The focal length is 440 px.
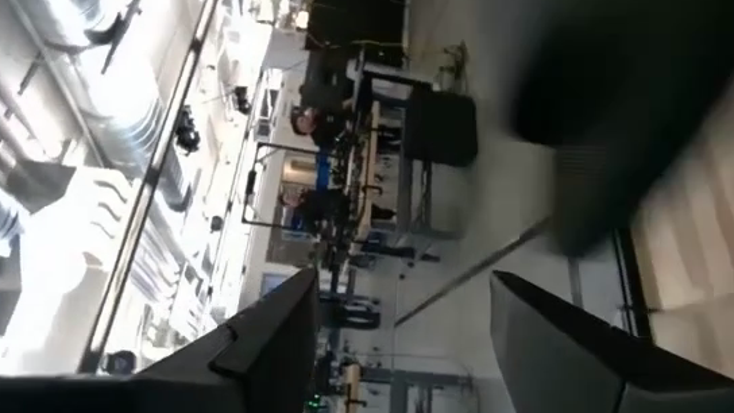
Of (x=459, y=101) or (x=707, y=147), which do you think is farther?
(x=459, y=101)

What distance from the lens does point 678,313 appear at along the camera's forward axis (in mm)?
338

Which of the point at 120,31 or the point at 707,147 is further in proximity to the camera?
the point at 120,31

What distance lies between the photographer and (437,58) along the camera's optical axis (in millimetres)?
4966

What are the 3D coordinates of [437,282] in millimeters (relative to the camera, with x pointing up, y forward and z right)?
(-740, 4222, 687)

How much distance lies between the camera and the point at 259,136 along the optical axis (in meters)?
4.872

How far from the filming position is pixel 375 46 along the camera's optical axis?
5.166 metres

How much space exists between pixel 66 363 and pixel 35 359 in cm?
17.0

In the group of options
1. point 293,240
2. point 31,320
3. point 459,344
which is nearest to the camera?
point 31,320

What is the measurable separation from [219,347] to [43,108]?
3.638m

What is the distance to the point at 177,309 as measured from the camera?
4.395 meters

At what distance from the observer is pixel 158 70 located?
3.817 metres

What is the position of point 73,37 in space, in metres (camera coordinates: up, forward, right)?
(1.069, 2.772, -1.853)

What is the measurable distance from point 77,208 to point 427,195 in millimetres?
2903

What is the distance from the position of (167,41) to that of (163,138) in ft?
3.746

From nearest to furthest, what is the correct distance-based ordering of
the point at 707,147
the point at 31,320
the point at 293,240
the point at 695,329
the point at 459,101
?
the point at 695,329
the point at 707,147
the point at 31,320
the point at 459,101
the point at 293,240

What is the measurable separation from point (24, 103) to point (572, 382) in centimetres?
351.5

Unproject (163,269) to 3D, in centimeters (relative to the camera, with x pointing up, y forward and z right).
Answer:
(-60.7, 421.4, -196.1)

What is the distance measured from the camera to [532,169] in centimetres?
282.7

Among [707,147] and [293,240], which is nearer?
[707,147]

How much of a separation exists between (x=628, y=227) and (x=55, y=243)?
2800 millimetres

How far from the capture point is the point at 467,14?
457.5 centimetres

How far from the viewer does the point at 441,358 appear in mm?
3702
